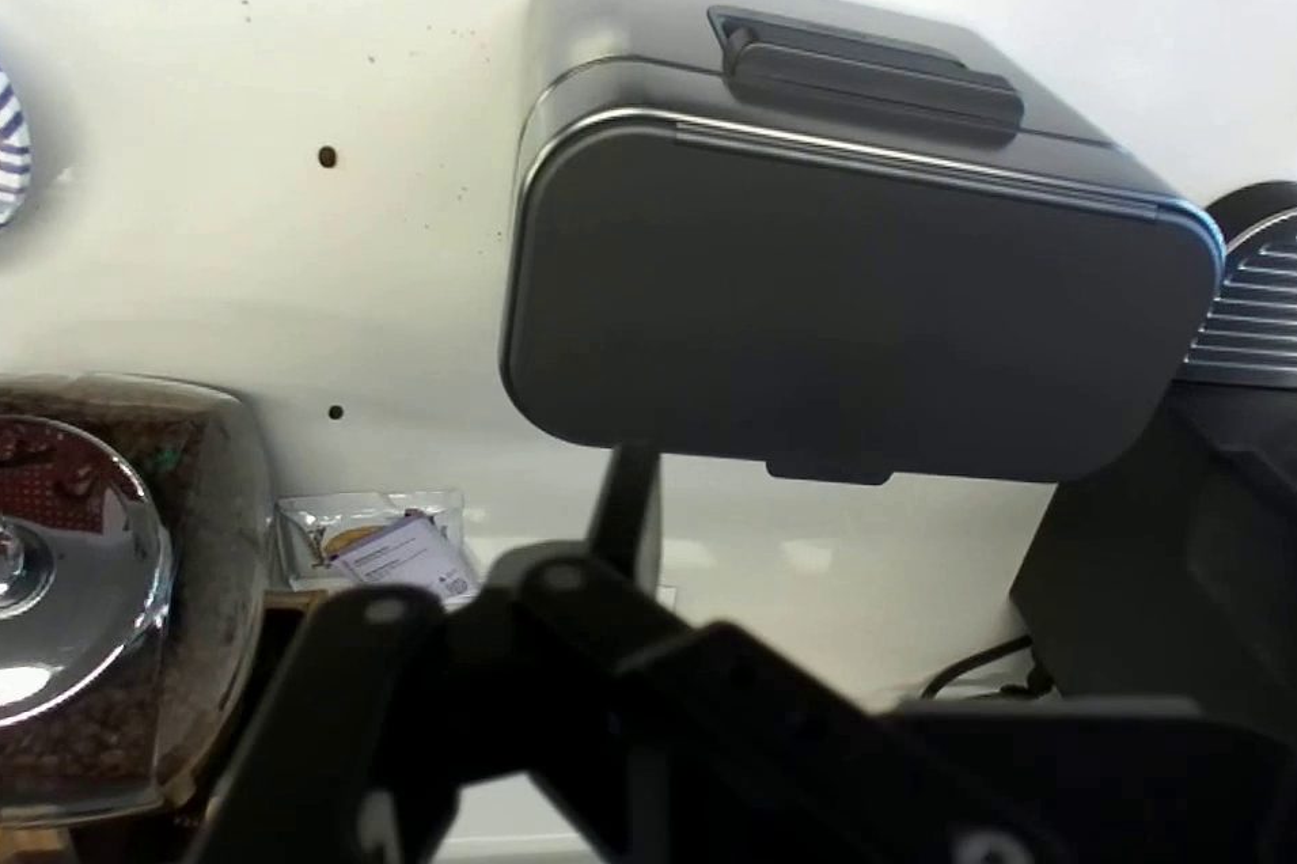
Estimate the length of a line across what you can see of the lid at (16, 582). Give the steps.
Actual span ≈ 12.5 cm
Opposite edges: (16, 417), (16, 722)
Apparent span = 722 − 417 = 305 px
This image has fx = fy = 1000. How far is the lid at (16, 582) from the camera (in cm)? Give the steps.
Depth = focal length × actual span / apparent span = 1000 × 12.5 / 305 = 41.0 cm
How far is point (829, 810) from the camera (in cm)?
7.3
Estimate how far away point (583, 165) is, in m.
0.28
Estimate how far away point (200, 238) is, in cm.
50.0
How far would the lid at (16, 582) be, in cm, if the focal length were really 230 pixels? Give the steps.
Depth = focal length × actual span / apparent span = 230 × 12.5 / 305 = 9.4 cm
